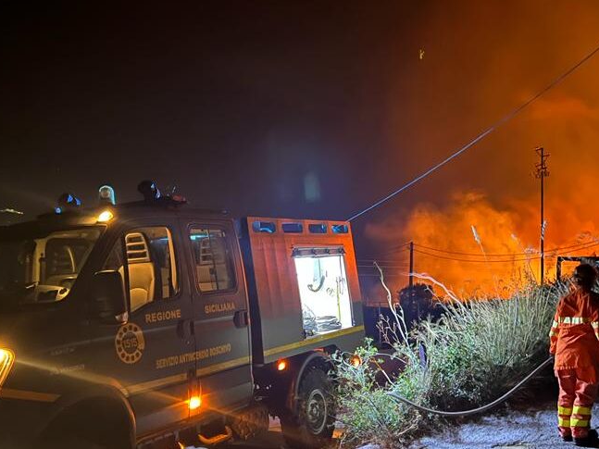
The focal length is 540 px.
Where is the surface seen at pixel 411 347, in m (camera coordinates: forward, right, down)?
(5.96, 1.25, 1.37)

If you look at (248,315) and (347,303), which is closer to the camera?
(248,315)

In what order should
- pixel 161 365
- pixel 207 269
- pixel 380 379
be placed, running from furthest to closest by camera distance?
pixel 380 379 > pixel 207 269 > pixel 161 365

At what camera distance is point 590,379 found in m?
4.26

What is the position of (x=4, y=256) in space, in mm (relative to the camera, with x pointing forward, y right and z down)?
(4469, -2413, 265)

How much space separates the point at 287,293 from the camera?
5.69 meters

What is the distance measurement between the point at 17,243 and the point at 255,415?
260 centimetres

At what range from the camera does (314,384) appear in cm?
586

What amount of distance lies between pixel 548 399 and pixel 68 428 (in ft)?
15.2

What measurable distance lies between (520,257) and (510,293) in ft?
2.99

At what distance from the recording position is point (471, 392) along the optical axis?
17.9 ft

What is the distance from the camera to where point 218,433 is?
4751mm

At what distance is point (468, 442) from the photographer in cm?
477

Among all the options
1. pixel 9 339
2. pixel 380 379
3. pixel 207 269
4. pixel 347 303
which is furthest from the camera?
pixel 380 379

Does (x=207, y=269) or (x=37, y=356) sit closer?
(x=37, y=356)

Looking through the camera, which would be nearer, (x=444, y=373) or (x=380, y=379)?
(x=444, y=373)

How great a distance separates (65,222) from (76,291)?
89 cm

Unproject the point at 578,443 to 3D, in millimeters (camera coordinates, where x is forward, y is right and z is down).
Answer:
(4297, 2254, 1775)

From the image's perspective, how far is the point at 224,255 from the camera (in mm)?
5107

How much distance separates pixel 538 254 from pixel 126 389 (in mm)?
5543

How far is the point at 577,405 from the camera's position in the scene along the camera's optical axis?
4274 mm

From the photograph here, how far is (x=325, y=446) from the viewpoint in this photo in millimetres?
5772

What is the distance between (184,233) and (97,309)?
3.88 ft
